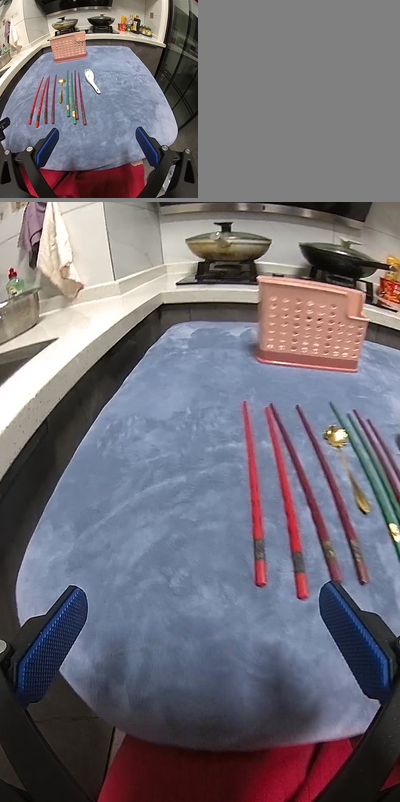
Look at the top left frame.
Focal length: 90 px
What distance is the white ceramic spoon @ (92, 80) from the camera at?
About 0.339 meters from the camera.
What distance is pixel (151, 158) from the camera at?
About 0.063 meters from the camera.
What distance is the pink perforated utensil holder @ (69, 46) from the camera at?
About 0.412 meters from the camera.
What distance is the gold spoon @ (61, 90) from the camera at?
About 0.321 meters from the camera.
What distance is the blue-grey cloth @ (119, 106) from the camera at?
About 0.269 meters from the camera.
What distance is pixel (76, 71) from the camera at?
About 0.397 meters from the camera.
